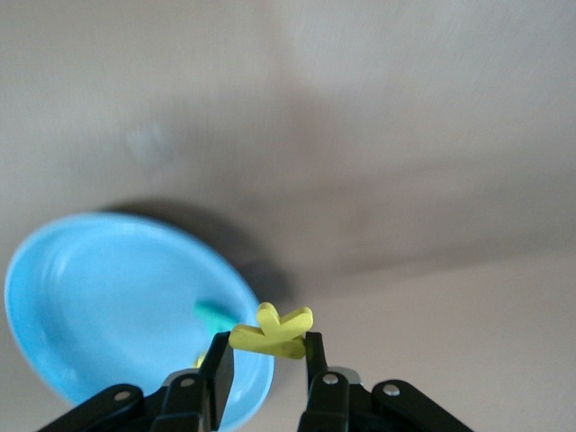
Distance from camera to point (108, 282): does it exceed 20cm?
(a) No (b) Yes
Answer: b
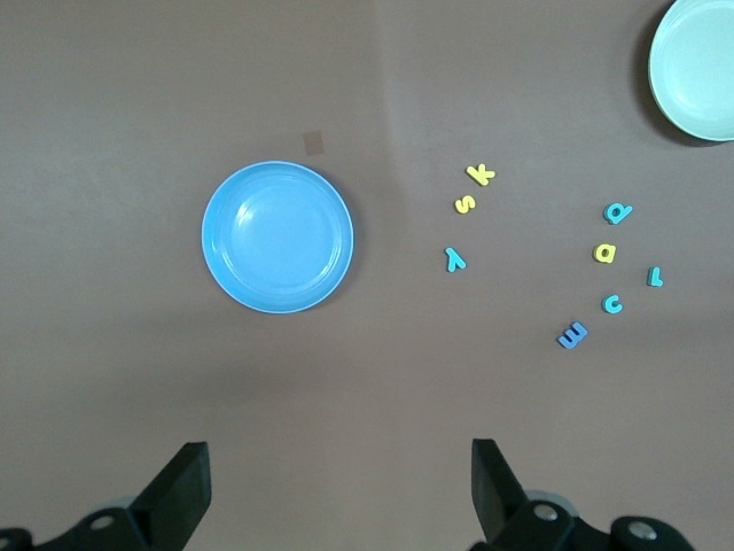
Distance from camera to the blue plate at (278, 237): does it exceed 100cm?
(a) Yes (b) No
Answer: b
